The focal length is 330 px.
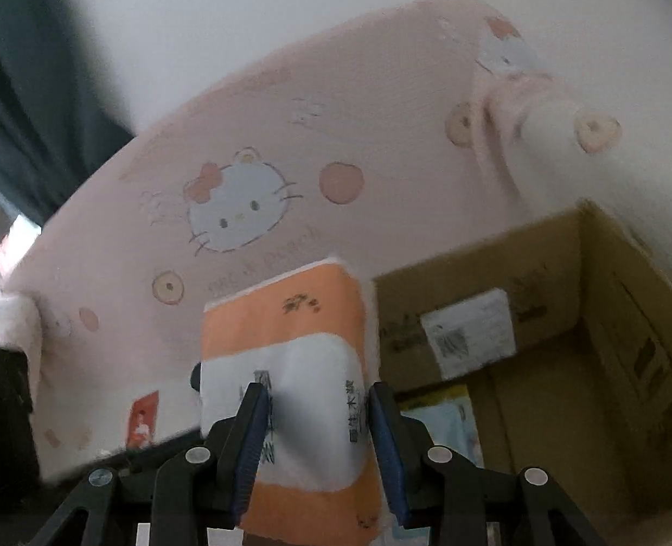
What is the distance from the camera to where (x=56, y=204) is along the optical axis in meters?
0.563

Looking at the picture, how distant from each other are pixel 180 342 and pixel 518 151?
63.6cm

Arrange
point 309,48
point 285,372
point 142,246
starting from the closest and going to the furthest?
point 285,372 < point 309,48 < point 142,246

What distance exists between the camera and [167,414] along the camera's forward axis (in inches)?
20.66

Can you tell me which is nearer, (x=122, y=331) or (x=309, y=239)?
(x=309, y=239)

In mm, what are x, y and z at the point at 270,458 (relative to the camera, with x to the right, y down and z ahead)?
(-24, 70, 110)

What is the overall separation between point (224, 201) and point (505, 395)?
48.2 centimetres

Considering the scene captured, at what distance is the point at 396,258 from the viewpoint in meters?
0.524

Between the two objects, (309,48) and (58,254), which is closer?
(309,48)

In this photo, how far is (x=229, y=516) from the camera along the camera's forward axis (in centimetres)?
5.8

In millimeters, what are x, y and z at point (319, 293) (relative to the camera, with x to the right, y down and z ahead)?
(-6, 8, 122)

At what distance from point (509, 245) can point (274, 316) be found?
0.671 ft

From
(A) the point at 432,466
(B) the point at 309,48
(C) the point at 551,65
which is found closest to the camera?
(A) the point at 432,466

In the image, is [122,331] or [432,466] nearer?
[432,466]

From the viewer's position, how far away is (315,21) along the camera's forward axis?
16.99 inches

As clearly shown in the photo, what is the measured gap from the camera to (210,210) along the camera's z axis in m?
0.513

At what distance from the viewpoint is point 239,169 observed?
49.2 cm

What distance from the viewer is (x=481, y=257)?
0.251 meters

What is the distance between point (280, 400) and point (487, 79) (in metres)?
0.467

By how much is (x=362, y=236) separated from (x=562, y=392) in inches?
14.27

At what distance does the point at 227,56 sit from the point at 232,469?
59.2cm

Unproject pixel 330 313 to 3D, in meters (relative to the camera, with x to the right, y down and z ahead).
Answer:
(-0.002, 0.014, 0.117)

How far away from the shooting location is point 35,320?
1.837 feet
